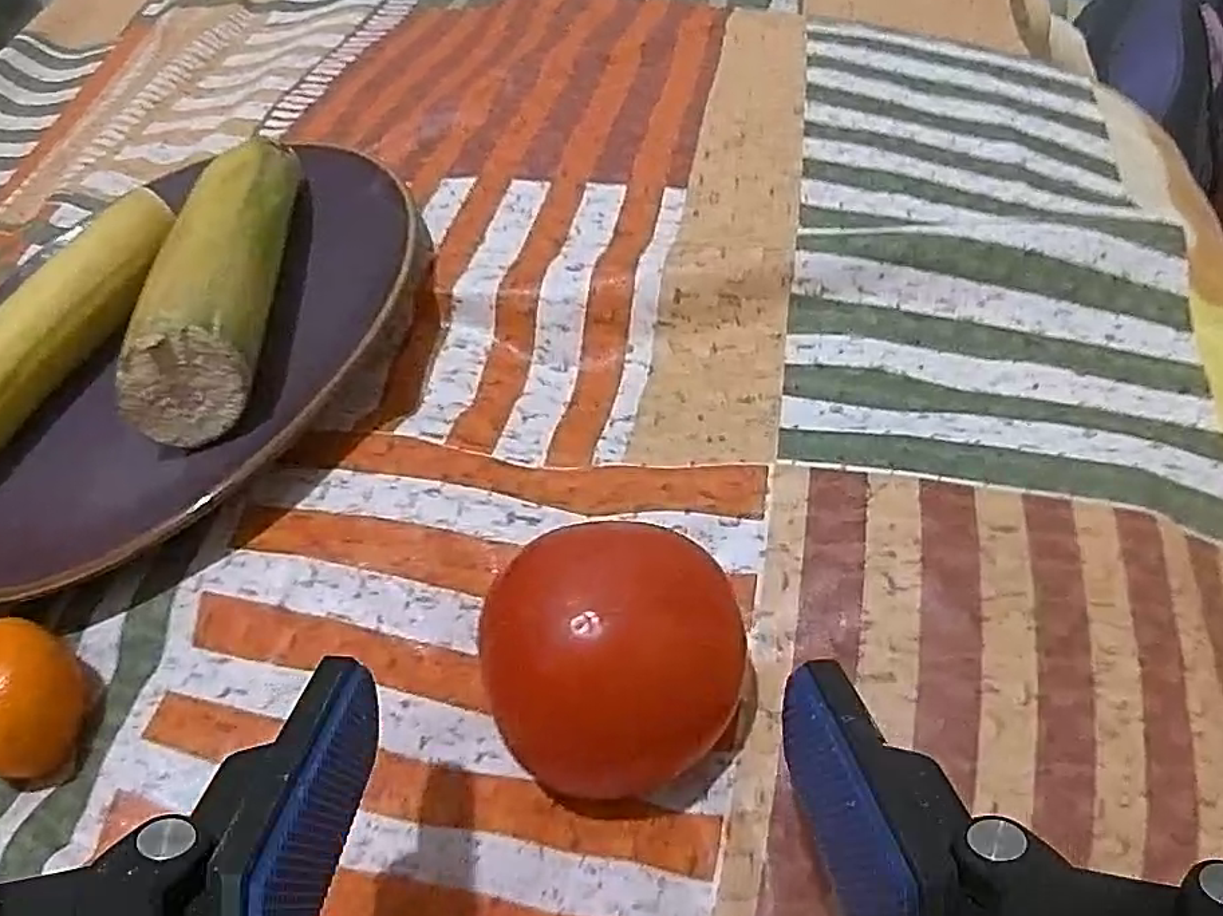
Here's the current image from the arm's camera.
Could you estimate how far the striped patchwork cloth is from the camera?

Around 20.7 centimeters.

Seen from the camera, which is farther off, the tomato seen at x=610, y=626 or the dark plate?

The dark plate.

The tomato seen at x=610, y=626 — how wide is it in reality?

Around 4.2 centimeters.

